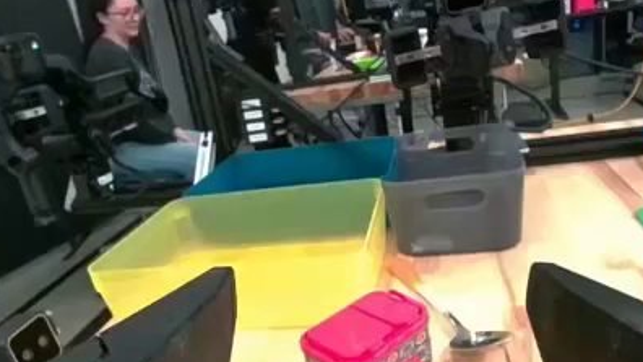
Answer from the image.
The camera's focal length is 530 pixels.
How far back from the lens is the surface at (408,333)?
It's roughly 27.7 centimetres from the lens.
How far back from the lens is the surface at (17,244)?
It's roughly 303.2 centimetres from the lens.
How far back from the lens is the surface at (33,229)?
It's roughly 317.5 centimetres from the lens.
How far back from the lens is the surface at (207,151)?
It's roughly 77.7 centimetres from the lens.
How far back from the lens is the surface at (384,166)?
It's roughly 74.5 centimetres from the lens.
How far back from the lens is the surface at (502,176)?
It's roughly 47.6 centimetres from the lens.
